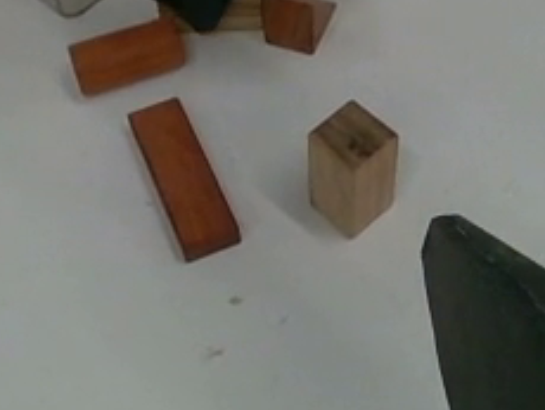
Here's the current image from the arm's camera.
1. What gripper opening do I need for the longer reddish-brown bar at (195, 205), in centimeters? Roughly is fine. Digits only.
3
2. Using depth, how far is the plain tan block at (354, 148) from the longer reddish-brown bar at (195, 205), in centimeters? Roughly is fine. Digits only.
9
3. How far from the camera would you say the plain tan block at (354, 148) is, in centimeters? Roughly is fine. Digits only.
42
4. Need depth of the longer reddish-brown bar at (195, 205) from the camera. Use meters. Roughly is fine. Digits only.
0.46
